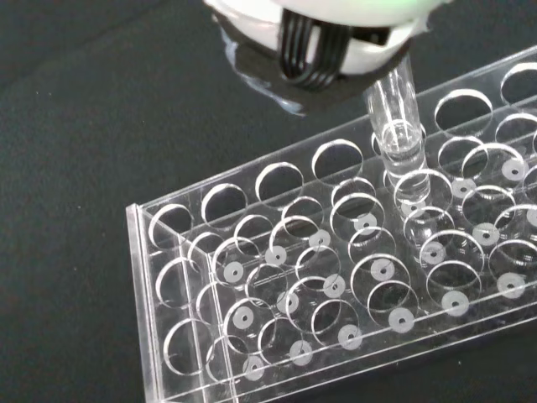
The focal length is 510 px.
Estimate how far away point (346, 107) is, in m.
0.28
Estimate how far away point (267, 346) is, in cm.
24.3
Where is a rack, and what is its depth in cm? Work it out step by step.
Position in the image: (336, 277)
Edge pixels: (313, 137), (386, 364)
Apparent span = √((386 − 313)² + (364 − 137)²) = 238 px
Physical span ≈ 10.4 cm
Depth = focal length × physical span / apparent span = 510 × 10.4 / 238 = 22.3 cm
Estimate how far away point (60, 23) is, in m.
0.39
